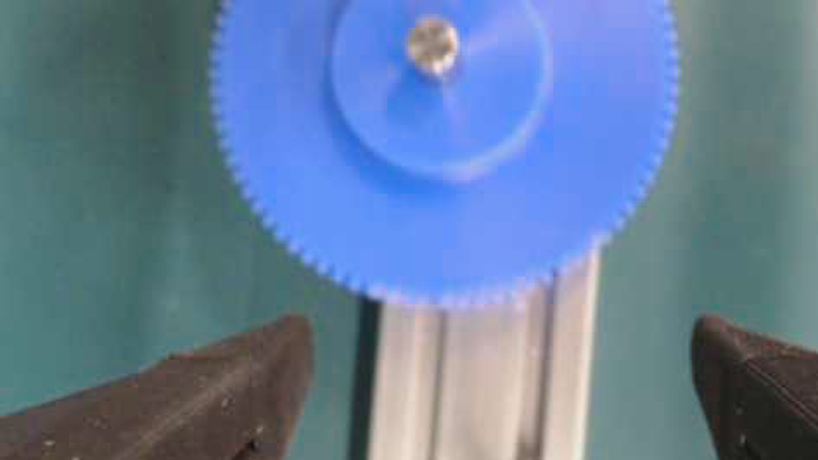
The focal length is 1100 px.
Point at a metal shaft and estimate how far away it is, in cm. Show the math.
Location: (434, 47)
Edges: (414, 26), (453, 65)
Size in the image = sqrt((453 - 414)^2 + (65 - 26)^2) = 55 px
Actual size: about 1.4 cm
Depth = focal length * actual size / size in the image = 1100 * 1.4 / 55 = 28.0 cm
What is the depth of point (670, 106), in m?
0.298
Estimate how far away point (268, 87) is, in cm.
29.9
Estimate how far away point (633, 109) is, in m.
0.297
